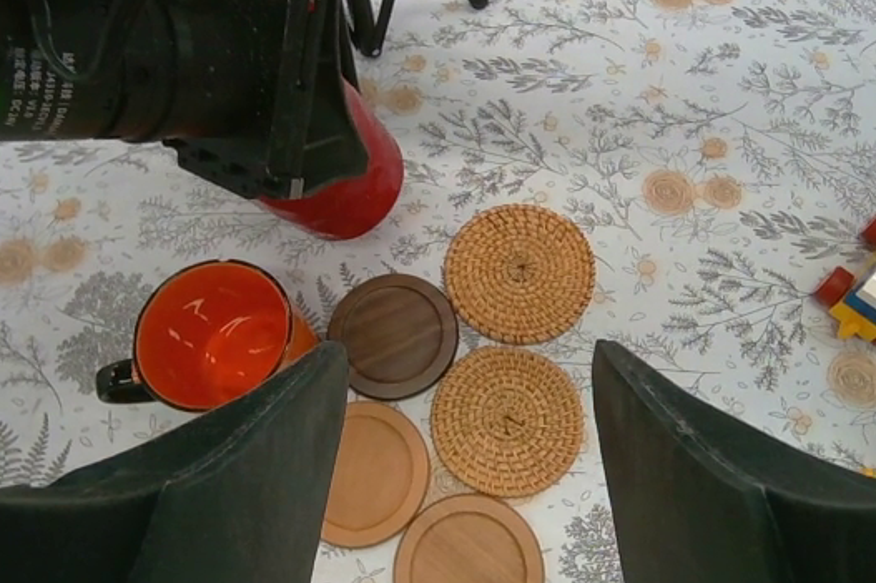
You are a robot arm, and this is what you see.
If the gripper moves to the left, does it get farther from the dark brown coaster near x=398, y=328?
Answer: No
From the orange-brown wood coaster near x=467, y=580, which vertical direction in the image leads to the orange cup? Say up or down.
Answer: Up
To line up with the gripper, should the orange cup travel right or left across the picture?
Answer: Right
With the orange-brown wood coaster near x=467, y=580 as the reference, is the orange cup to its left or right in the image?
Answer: Left
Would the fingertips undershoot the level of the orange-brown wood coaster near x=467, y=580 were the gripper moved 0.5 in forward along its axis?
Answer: Yes
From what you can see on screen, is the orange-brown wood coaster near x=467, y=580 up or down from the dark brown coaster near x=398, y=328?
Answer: Down
